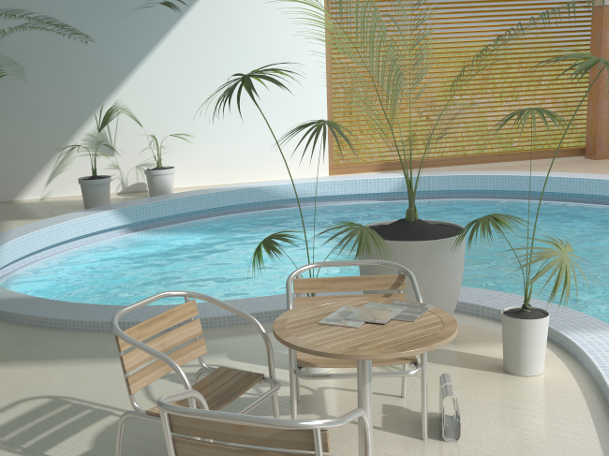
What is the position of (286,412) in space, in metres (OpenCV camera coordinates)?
(-0.09, 0.92, 4.12)

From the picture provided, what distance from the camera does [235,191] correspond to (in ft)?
35.5

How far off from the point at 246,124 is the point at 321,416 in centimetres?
794

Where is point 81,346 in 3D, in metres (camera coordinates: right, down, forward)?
(-1.42, 0.75, 5.17)

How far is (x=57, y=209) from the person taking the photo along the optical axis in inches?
405

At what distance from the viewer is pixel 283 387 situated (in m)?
4.44

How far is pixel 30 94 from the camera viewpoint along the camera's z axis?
425 inches

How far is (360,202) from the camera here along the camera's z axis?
37.2 ft

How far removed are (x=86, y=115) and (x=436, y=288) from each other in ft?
24.1

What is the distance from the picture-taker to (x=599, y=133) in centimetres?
1259

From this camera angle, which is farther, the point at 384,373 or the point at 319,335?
the point at 384,373

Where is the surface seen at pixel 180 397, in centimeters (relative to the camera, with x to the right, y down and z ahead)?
(-41, 56, 270)

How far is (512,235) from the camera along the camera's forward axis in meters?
9.07

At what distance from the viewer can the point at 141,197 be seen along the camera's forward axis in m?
11.0

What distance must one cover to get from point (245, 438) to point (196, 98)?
9.31 m

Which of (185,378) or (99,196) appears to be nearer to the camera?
(185,378)

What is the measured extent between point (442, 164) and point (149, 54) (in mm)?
4597

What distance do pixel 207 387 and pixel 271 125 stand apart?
8410 millimetres

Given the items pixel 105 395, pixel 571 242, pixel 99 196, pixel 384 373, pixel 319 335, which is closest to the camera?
pixel 319 335

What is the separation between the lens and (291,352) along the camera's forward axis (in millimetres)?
3704

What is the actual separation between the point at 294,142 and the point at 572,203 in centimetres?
378

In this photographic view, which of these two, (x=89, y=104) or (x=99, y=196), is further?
(x=89, y=104)

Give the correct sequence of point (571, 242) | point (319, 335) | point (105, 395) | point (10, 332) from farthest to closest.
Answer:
point (571, 242), point (10, 332), point (105, 395), point (319, 335)
